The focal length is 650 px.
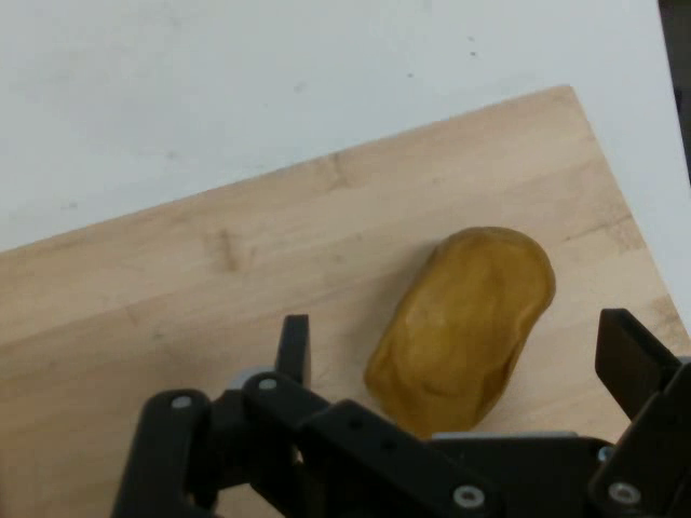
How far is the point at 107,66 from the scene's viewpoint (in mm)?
281

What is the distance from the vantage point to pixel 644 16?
0.288 meters

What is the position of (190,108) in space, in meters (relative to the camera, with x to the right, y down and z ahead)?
(-0.065, -0.063, 0.276)

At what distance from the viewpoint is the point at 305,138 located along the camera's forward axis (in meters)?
0.273

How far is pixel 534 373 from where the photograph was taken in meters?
0.224

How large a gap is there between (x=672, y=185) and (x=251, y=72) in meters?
0.182

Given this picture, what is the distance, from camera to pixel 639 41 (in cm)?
28.5

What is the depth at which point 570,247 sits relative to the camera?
239mm

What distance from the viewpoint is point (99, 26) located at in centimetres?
28.6

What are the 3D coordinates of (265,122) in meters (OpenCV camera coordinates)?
(-0.034, -0.057, 0.275)

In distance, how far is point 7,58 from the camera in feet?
0.922

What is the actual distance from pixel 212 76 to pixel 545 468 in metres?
0.223

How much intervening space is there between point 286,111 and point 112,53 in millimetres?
80

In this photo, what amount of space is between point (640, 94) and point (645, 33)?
0.096 feet

